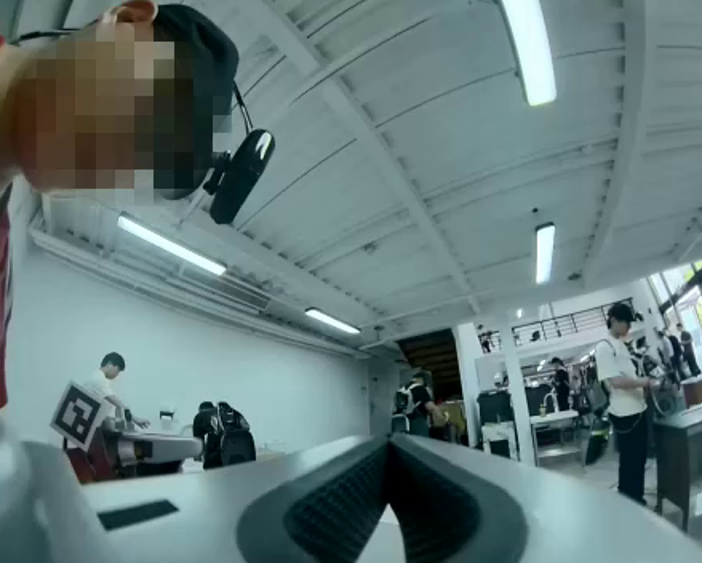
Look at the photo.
Which of these is closer to the viewer: the point at (546, 245) or the point at (514, 368)? Answer: the point at (546, 245)
How far is the point at (250, 229) from me, looking through this camera? I need it in cm. Round it. Say it as you would aloud. Answer: two hundred fifty-eight centimetres
Can you tell me which is farther away, the point at (263, 363) or the point at (322, 336)? Answer: the point at (322, 336)
